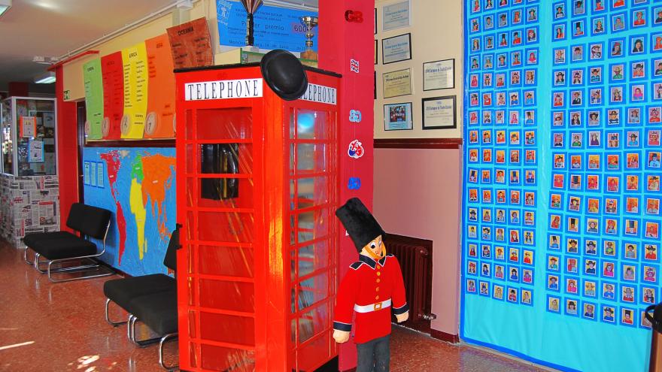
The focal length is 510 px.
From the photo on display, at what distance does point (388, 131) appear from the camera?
4293mm

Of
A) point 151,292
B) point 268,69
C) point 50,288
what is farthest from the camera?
point 50,288

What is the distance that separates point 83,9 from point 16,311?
115 inches

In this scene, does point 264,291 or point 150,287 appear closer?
point 264,291

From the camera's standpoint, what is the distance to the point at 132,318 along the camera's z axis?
4078 mm

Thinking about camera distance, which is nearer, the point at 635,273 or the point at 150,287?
the point at 635,273

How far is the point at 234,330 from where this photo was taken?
3186mm

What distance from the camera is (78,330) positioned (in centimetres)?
423

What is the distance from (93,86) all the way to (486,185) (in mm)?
5098

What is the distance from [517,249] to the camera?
11.6ft

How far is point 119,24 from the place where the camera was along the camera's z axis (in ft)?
18.5

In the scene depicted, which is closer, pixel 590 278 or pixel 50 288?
pixel 590 278

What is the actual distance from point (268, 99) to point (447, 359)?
2176 mm

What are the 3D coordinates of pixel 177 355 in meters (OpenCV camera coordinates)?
(-1.12, 1.23, 3.75)

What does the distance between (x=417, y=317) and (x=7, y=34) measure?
5.84 metres

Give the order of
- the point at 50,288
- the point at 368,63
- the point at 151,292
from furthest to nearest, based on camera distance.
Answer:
1. the point at 50,288
2. the point at 151,292
3. the point at 368,63

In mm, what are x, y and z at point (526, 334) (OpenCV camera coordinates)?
(1331, 1006, 3492)

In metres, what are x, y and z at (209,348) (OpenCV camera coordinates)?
(-0.76, 1.02, 3.23)

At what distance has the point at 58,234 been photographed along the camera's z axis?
6770mm

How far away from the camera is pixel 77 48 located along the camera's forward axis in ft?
23.2

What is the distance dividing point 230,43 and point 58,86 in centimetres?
491

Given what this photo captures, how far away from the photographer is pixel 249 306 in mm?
3105

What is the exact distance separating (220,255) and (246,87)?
1041 mm
